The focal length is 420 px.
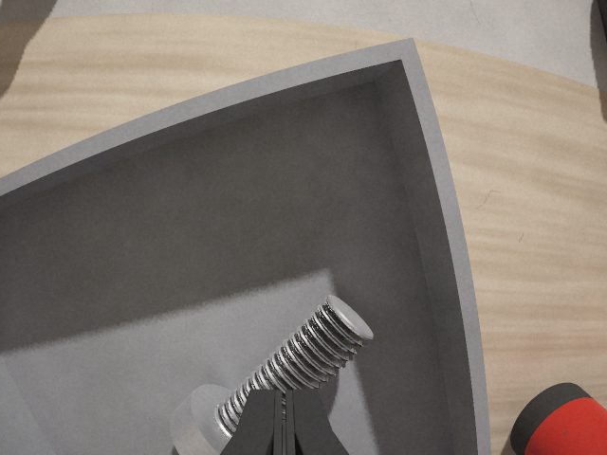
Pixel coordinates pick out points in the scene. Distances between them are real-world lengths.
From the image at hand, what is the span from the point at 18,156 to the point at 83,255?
4.8 cm

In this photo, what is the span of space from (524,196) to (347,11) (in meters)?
0.09

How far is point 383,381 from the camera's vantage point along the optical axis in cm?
15.1

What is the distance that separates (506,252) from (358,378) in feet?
0.24

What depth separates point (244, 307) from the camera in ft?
0.47

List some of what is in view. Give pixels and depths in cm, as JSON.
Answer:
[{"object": "bolt", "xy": [283, 371], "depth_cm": 12.1}]

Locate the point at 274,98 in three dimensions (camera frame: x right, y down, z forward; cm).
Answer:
(-0.8, -3.5, 11.0)

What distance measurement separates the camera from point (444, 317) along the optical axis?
132 mm

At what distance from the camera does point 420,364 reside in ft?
0.49

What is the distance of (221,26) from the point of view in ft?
0.42

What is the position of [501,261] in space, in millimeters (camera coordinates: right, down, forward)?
(76, 13, 148)

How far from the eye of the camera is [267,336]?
0.479ft

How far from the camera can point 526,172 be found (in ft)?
0.47

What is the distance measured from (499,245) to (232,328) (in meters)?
0.10

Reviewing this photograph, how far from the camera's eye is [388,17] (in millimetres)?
131
